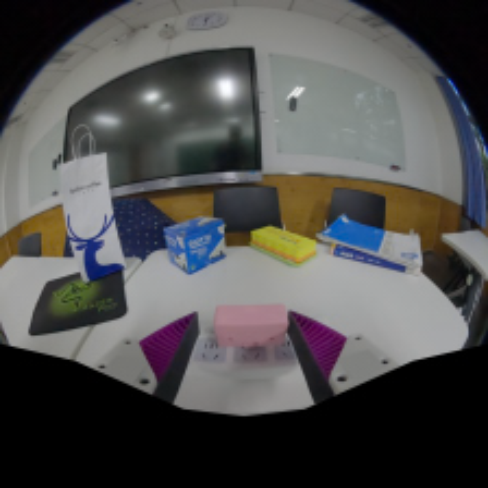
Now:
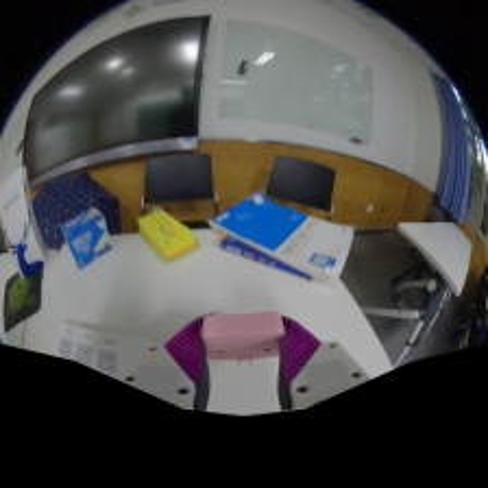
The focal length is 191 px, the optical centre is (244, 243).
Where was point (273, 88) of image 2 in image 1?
[321, 122]
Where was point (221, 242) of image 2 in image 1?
[334, 250]
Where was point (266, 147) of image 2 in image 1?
[321, 180]
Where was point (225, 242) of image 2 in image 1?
[337, 250]
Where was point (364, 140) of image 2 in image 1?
[401, 166]
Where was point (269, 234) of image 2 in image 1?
[367, 242]
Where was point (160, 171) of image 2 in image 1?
[229, 201]
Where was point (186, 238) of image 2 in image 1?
[308, 245]
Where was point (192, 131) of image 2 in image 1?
[256, 166]
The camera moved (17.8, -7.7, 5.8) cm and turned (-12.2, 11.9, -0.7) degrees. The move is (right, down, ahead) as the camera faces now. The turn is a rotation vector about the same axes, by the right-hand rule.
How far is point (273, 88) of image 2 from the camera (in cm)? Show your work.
Same point in image 1: (321, 122)
Lens distortion: too large to triangulate
Estimated depth ≈ 102.0 cm
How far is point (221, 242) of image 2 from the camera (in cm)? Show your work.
Same point in image 1: (334, 250)
Lens distortion: too large to triangulate
Estimated depth ≈ 40.8 cm
